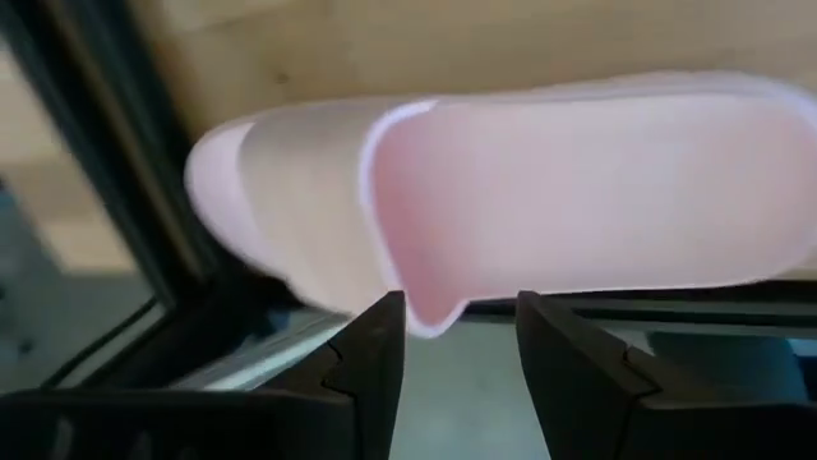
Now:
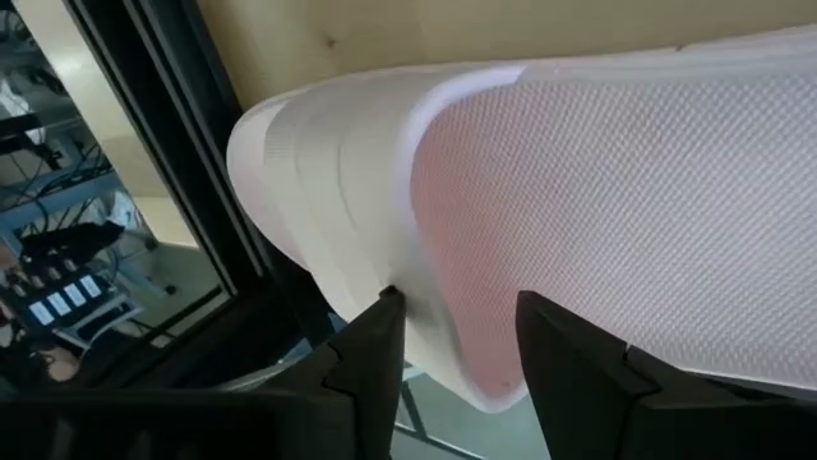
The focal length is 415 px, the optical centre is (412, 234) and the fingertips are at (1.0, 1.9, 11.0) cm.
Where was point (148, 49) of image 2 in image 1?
[96, 81]
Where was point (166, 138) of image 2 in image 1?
[112, 160]
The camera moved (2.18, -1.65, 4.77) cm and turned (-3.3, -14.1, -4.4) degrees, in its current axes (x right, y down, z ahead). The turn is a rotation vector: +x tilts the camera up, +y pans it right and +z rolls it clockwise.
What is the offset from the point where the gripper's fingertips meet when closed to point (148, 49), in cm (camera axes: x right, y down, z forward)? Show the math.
Same point in image 1: (96, 81)
Lens distortion: small
Corrected for the turn = (96, 81) rotated by (3.3, 14.1, 4.4) degrees = (241, 58)
Shift in x = 241 − 148 = 93 px
Pixels from centre = 241 − 412 = -171 px
Depth = (focal length × move right − pixels from centre × move ahead) ÷ shift = (415 × 2.18 − (-171) × 4.77) ÷ 93 = (904.7 − (-815.67)) ÷ 93 = 1720.37 ÷ 93 = 18.5 cm
Right of the camera ≈ -11.9 cm
Down from the camera ≈ -8.4 cm
From the fingertips = (right, down, depth) − fingertips = (-11.9, -8.4, 18.5) − (1.0, 1.9, 11.0) = (-12.9, -10.3, 7.5) cm
Would the fingertips close on that exact spot? no
